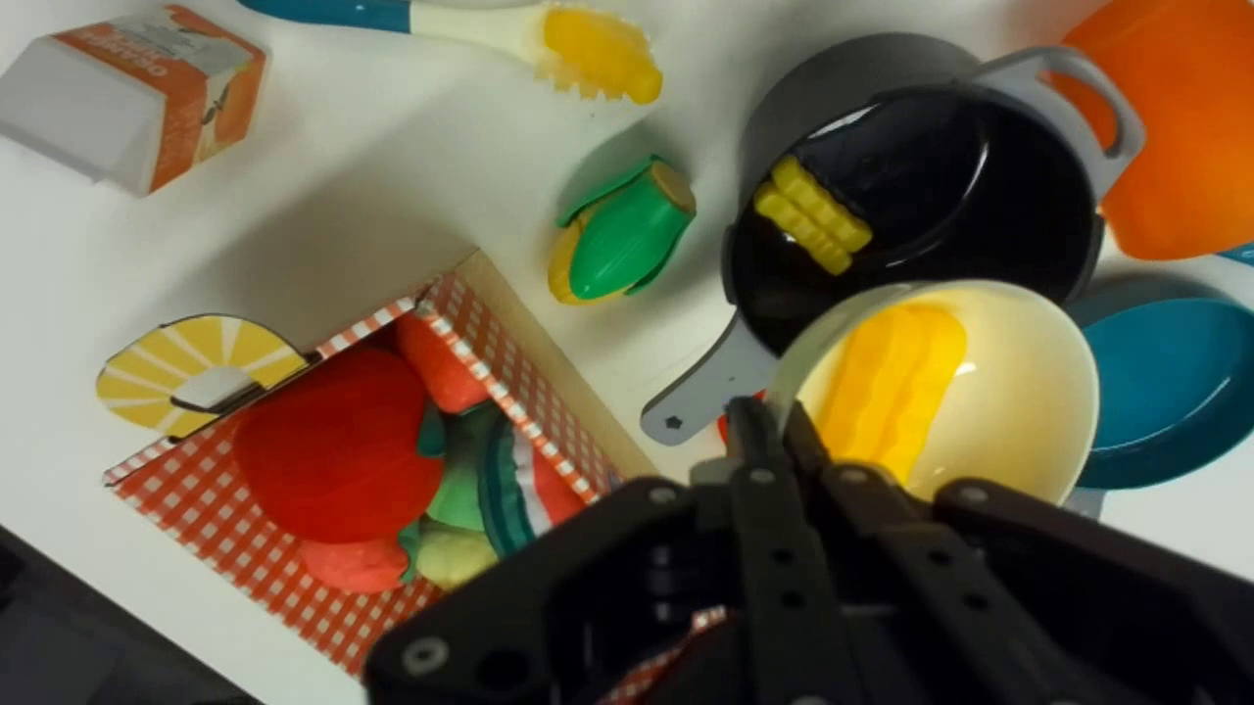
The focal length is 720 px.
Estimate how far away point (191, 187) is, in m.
0.332
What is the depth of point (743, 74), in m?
0.292
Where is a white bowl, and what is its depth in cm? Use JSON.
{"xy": [1028, 411], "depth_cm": 18.1}
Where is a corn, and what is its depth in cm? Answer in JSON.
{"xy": [627, 235], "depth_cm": 29.0}
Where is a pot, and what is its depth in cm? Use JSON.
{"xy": [1009, 220], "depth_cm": 27.9}
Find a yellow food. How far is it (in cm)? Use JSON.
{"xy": [892, 382], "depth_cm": 18.2}
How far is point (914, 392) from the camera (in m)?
0.182
